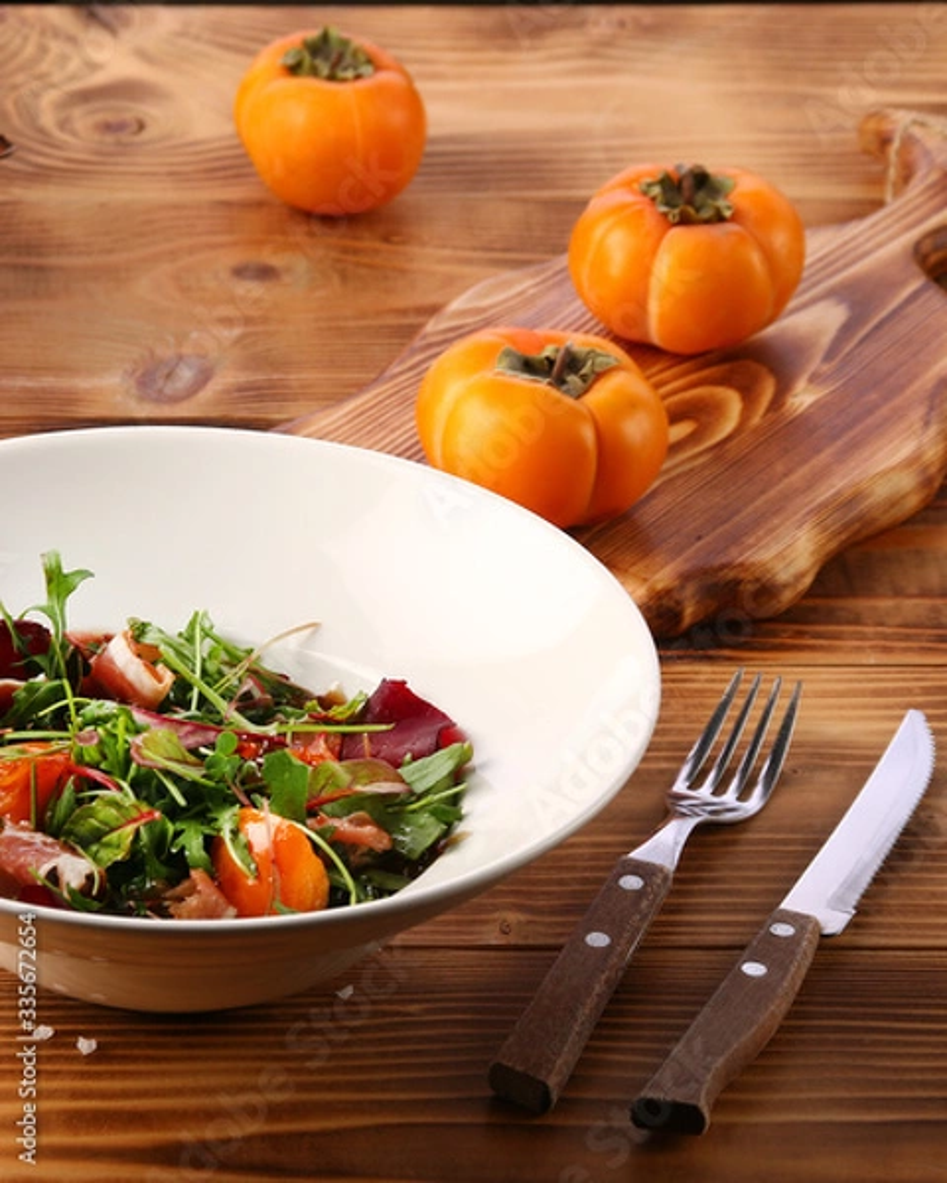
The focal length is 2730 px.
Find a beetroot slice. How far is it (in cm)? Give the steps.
Location: (405, 726)
Endpoints: (344, 738), (452, 722)
Span in the image = sqrt((452 - 344)^2 + (738 - 722)^2) = 109 px
Physical span: about 2.9 cm
Depth = focal length * physical span / span in the image = 2730 * 2.9 / 109 = 72.6 cm
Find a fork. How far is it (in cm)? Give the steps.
Location: (638, 900)
Endpoints: (504, 1097), (780, 683)
Span in the image = sqrt((780 - 504)^2 + (1097 - 683)^2) = 498 px
Physical span: about 12.4 cm
Depth = focal length * physical span / span in the image = 2730 * 12.4 / 498 = 68.0 cm
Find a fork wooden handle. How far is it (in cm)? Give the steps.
Location: (579, 986)
Endpoints: (513, 1101), (652, 862)
Span in the image = sqrt((652 - 513)^2 + (1101 - 862)^2) = 276 px
Physical span: about 6.7 cm
Depth = focal length * physical span / span in the image = 2730 * 6.7 / 276 = 66.3 cm
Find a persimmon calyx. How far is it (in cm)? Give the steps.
Location: (557, 367)
Endpoints: (496, 363), (614, 365)
Span in the image = sqrt((614 - 496)^2 + (365 - 363)^2) = 118 px
Physical span: about 3.8 cm
Depth = focal length * physical span / span in the image = 2730 * 3.8 / 118 = 87.9 cm
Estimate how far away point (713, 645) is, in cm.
85.3
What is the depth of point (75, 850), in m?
0.648
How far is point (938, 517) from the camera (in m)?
0.931
